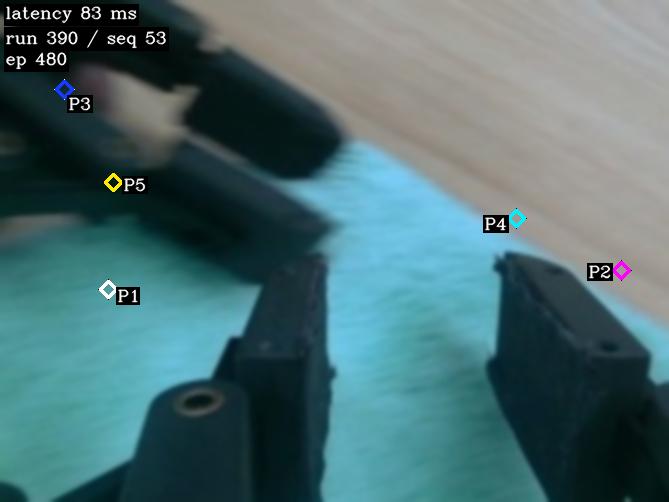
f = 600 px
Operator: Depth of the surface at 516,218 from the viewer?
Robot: 16.0 cm
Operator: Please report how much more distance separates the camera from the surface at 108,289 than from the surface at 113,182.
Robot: 2.5 cm
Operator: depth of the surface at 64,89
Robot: 11.4 cm
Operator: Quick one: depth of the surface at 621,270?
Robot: 14.5 cm
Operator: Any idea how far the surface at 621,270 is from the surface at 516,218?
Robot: 3.0 cm
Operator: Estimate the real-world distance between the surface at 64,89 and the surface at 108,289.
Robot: 4.6 cm
